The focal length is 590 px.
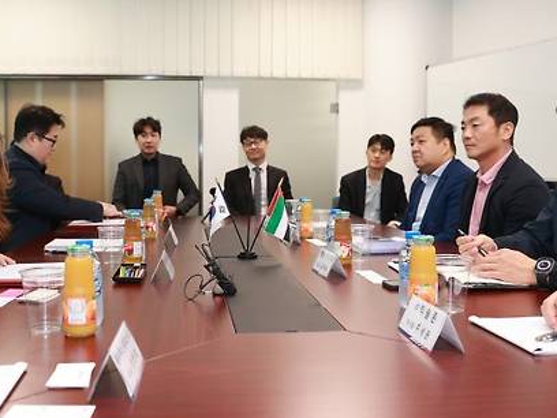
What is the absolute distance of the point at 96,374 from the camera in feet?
3.23

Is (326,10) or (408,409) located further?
(326,10)

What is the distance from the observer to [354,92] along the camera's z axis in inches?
237

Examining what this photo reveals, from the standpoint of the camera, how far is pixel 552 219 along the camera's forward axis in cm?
229

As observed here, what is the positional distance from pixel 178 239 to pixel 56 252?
66 cm

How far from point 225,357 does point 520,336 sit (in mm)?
637

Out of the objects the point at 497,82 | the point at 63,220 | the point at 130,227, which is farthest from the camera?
the point at 497,82

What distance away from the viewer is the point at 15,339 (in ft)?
4.09

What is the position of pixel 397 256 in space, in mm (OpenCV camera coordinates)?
(472, 187, 2438)

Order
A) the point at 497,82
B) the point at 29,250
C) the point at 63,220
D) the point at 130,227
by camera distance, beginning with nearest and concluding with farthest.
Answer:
the point at 130,227
the point at 29,250
the point at 63,220
the point at 497,82

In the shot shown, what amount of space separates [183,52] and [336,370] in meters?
4.81

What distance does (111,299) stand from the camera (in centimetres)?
163

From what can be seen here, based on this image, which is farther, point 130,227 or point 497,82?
point 497,82

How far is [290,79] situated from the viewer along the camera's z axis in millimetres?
5914

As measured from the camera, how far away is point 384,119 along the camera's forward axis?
5.87 meters

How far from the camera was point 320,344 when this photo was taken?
4.29 feet

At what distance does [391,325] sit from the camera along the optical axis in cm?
147

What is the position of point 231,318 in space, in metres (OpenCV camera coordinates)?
(-0.12, 0.28, 1.51)

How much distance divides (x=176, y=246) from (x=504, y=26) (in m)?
3.90

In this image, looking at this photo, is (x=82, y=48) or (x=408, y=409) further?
(x=82, y=48)

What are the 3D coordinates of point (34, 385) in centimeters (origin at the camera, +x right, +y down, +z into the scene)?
(-42, 31, 100)

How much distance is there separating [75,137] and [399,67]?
3.16m

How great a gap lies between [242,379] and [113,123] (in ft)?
16.0
